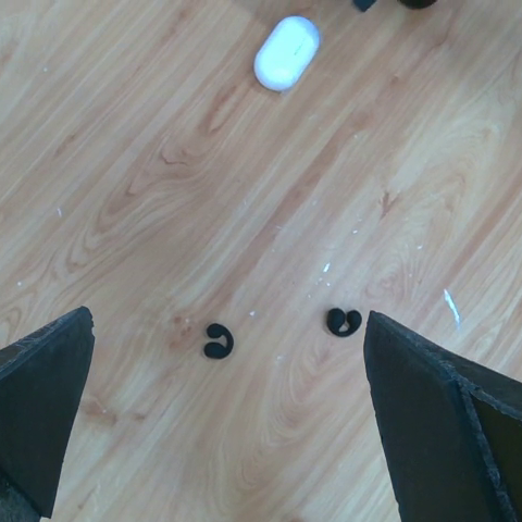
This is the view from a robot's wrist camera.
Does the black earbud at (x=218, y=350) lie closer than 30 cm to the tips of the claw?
Yes.
